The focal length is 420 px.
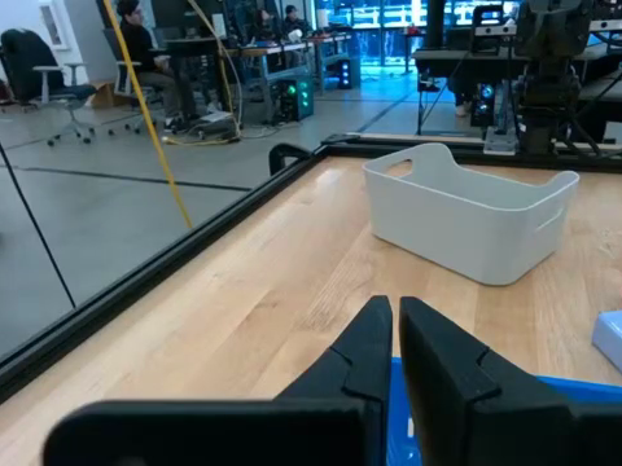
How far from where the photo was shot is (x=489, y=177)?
0.49 m

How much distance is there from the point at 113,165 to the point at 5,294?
2149mm

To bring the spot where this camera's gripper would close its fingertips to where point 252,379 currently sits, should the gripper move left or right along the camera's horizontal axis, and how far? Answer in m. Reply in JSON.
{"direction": "left", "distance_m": 0.064}

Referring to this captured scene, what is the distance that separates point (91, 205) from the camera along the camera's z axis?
319.0 cm

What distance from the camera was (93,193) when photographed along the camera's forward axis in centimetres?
342.1

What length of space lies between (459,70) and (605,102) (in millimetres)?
373

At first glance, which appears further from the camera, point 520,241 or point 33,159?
point 33,159

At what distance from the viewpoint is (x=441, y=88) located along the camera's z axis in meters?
1.21

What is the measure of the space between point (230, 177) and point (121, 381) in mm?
3300

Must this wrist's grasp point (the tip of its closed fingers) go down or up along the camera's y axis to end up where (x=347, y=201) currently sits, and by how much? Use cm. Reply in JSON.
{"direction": "up", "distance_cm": 6.6}

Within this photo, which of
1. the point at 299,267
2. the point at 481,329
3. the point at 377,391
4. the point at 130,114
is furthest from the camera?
the point at 130,114

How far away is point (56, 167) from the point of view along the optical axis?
4125 millimetres

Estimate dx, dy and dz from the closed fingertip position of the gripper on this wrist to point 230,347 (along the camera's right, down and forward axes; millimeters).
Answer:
(-86, 73, 239)

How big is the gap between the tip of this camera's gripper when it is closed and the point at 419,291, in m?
0.30

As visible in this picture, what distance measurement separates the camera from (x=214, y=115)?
15.930ft

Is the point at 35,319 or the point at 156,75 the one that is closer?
the point at 35,319

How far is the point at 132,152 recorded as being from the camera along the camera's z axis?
4.44m

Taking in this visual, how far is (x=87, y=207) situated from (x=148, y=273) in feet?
10.04

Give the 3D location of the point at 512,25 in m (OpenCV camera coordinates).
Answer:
(0.253, -0.261, 0.502)

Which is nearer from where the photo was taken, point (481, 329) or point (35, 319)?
point (481, 329)

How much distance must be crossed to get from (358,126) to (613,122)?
367.7cm

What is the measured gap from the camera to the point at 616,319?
0.940ft

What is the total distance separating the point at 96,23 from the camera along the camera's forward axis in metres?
5.32

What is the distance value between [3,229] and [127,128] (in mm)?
2578

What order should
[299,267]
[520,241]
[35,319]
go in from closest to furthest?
[520,241]
[299,267]
[35,319]

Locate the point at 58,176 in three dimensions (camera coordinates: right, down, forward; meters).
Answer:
(-2.177, -0.489, 3.866)

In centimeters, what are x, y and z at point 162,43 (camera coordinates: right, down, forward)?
(-160.2, -207.1, 475.3)
